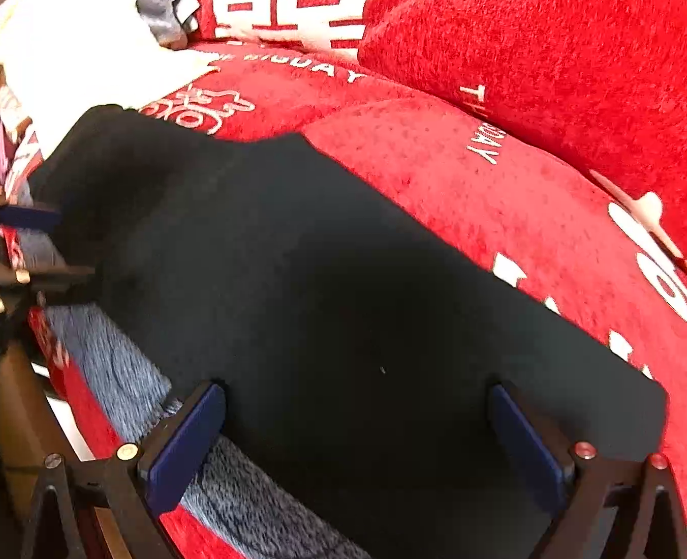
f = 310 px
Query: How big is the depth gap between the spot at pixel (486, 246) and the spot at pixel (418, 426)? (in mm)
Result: 83 millimeters
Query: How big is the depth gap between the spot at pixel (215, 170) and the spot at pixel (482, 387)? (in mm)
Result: 81 millimeters
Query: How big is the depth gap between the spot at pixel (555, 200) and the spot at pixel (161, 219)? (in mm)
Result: 66 millimeters
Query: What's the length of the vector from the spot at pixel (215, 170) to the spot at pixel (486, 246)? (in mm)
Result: 193 millimeters
